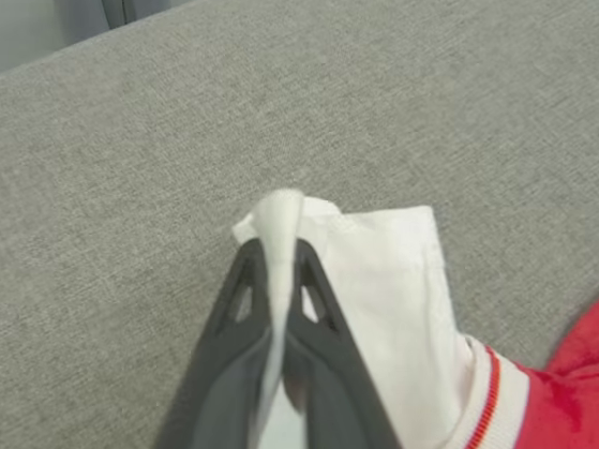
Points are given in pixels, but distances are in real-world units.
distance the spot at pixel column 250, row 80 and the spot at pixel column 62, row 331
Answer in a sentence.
The spot at pixel column 62, row 331 lies at a distance from the spot at pixel column 250, row 80 of about 0.11m.
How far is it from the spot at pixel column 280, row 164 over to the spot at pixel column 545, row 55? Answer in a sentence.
The straight-line distance between the spot at pixel column 280, row 164 and the spot at pixel column 545, row 55 is 0.13m.
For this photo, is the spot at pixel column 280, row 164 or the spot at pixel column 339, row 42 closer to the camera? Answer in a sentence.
For the spot at pixel column 280, row 164 versus the spot at pixel column 339, row 42, closer to the camera is the spot at pixel column 280, row 164.
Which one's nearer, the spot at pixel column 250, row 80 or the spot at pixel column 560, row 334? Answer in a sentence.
Measured from the camera, the closer of the spot at pixel column 250, row 80 and the spot at pixel column 560, row 334 is the spot at pixel column 560, row 334.
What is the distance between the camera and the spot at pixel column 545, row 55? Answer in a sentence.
Measured from the camera, the spot at pixel column 545, row 55 is 0.23m away.
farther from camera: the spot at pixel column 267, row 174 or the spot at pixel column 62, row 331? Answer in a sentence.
In terms of distance to the camera, between the spot at pixel column 267, row 174 and the spot at pixel column 62, row 331 the larger belongs to the spot at pixel column 267, row 174.
